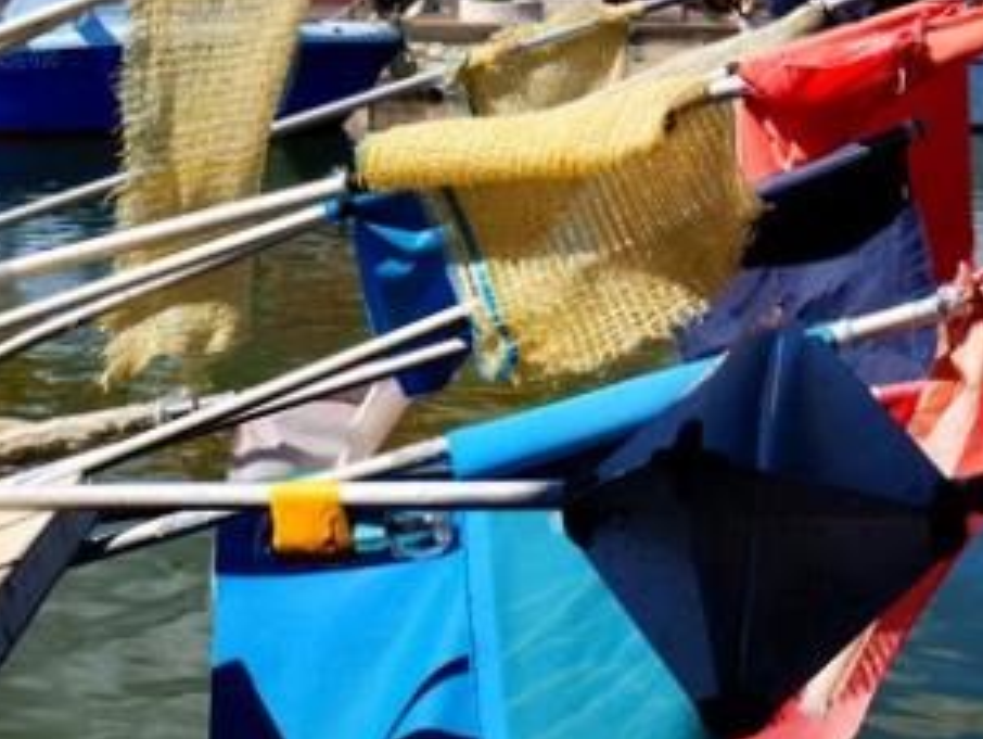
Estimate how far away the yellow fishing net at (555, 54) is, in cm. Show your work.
Opposite edges: (455, 82), (631, 34)
True size ≈ 39.3 cm
Size in pixels = √((631 - 455)² + (82 - 34)²) = 182 px
Focal length ≈ 2630 px
Distance from the camera = focal length · true size / size in pixels = 2630 · 39.3 / 182 = 567.9 cm
